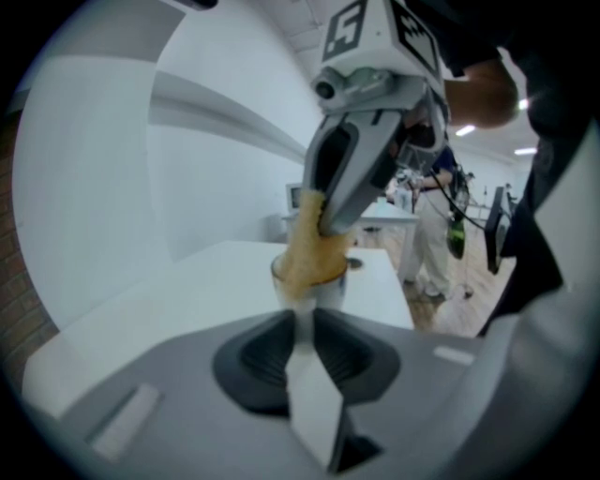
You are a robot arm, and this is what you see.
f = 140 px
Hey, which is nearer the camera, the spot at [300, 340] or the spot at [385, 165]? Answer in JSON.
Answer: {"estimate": "spot at [385, 165]"}
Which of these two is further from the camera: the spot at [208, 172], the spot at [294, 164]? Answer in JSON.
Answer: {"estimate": "spot at [294, 164]"}
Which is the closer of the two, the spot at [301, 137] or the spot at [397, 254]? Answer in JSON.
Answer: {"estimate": "spot at [301, 137]"}
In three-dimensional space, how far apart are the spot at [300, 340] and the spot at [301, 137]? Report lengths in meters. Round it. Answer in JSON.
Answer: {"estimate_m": 1.74}
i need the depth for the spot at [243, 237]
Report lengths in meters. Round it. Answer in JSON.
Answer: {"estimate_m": 0.88}
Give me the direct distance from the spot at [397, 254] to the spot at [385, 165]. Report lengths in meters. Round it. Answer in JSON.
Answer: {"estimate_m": 2.18}
